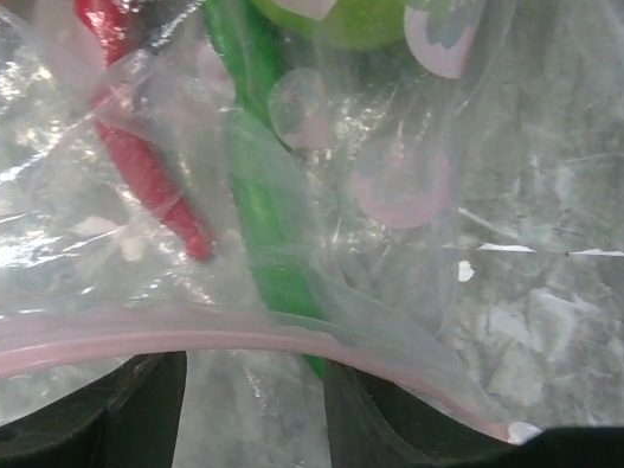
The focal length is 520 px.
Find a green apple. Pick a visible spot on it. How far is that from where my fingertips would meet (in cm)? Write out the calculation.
Where the fingertips would meet: at (251, 345), depth: about 14.9 cm
Green apple: at (360, 25), depth: about 16.4 cm
Forward = object depth - fingertip depth = 16.4 - 14.9 = 1.5 cm
Right of the fingertips: about 3.5 cm
Down from the fingertips: about -10.1 cm
Straight-line distance = sqrt(forward^2 + right^2 + down^2) = sqrt(1.5^2 + 3.5^2 + (-10.1)^2) = 10.8 cm
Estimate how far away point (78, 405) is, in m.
0.091
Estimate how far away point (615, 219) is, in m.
0.168
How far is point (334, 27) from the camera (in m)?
0.168
